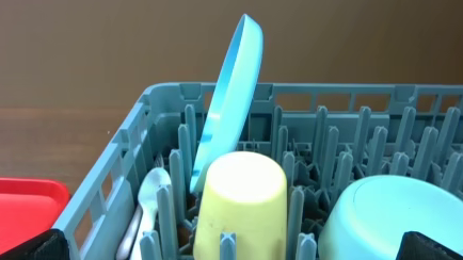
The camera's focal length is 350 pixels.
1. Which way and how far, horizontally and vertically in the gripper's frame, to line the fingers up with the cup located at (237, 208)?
0.002 meters to the right, then 0.075 meters down
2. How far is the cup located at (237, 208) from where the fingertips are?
about 0.132 meters
